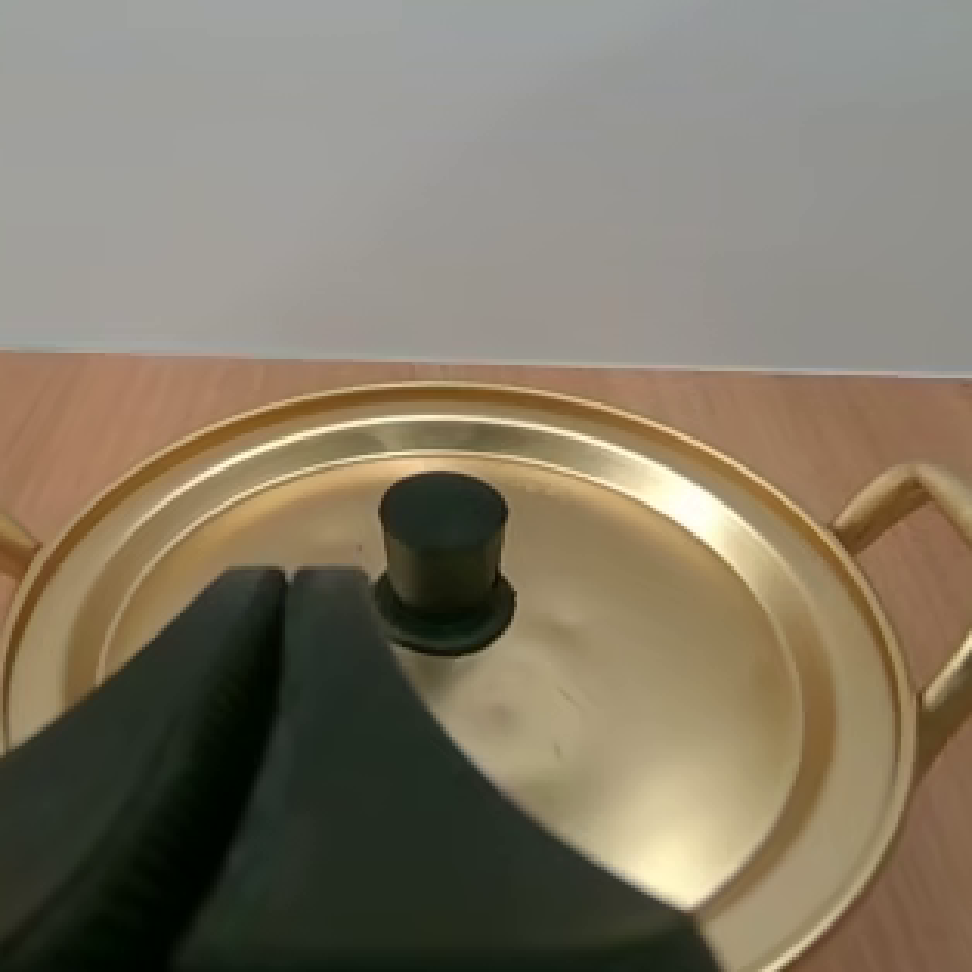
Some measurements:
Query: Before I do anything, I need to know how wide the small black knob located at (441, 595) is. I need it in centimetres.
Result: About 2cm.
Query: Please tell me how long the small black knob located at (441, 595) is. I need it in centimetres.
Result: About 3cm.
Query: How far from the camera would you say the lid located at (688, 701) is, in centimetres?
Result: About 22cm.
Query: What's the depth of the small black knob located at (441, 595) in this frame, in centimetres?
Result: About 22cm.
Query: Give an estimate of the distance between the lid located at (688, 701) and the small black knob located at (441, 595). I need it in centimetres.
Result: About 5cm.
